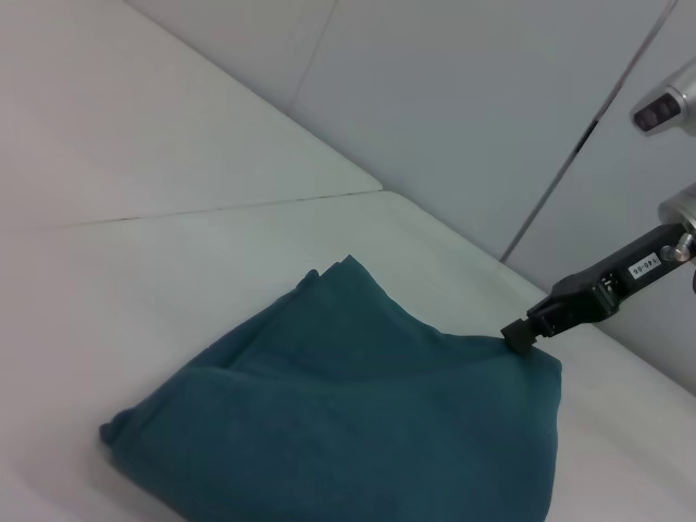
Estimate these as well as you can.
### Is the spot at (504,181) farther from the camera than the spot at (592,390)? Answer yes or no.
Yes.

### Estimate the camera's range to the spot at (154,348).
38.6 centimetres.

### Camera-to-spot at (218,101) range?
85.5 centimetres.

